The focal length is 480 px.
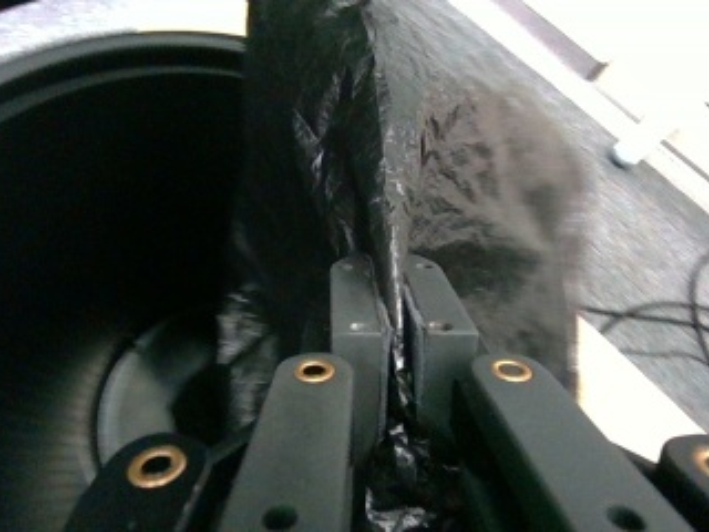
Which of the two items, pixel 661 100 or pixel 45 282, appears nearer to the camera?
pixel 45 282

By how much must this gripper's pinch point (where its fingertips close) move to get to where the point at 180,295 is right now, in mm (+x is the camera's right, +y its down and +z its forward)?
(-116, 13, 191)

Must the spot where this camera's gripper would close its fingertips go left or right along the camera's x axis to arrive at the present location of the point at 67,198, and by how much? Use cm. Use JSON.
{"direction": "left", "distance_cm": 14.2}

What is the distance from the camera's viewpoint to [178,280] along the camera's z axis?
0.971 ft

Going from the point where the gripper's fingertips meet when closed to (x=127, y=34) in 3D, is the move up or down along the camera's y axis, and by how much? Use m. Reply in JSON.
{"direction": "up", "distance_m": 0.103}

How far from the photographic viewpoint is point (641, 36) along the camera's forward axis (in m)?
1.61

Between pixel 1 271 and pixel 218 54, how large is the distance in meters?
0.14

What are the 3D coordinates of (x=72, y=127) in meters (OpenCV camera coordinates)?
(-0.123, -0.061, 0.205)

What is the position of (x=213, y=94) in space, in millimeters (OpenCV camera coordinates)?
(-66, -80, 222)

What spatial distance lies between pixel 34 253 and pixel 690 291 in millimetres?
1557

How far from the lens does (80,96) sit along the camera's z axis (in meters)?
0.20

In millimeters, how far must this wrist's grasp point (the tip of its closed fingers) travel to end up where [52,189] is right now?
182

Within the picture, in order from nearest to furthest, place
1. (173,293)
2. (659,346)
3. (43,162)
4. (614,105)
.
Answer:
1. (43,162)
2. (173,293)
3. (659,346)
4. (614,105)

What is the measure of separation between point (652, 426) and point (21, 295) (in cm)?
52.5

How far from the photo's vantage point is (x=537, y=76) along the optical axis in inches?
62.78

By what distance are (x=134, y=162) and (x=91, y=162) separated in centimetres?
1.9

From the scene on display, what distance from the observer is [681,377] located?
1234 mm

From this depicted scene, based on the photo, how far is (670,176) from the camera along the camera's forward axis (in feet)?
4.99

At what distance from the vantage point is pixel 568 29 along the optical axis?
1.62m

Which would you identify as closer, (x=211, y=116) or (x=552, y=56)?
(x=211, y=116)

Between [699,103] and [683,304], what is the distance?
0.73 meters

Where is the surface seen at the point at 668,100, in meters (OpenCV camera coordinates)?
(1.065, -0.562, 1.663)

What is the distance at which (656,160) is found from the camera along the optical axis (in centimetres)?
153.9

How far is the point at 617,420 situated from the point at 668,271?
110.4cm

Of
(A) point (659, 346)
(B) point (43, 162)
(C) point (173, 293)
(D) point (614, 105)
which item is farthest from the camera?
(D) point (614, 105)

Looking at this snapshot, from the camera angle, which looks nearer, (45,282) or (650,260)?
(45,282)

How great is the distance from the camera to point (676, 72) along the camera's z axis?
5.717ft
